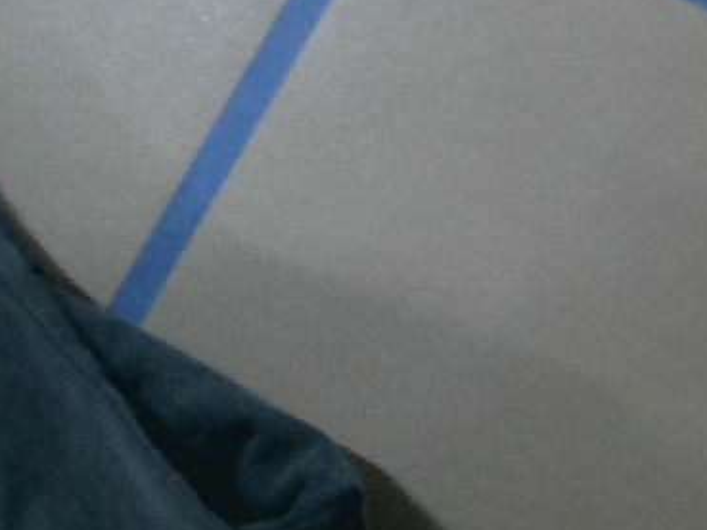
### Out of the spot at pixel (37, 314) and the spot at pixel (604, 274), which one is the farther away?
The spot at pixel (37, 314)

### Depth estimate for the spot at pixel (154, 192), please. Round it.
Approx. 9 inches

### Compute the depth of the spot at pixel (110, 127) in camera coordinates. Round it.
Approx. 9 inches

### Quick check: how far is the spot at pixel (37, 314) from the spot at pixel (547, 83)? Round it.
Approx. 5 inches

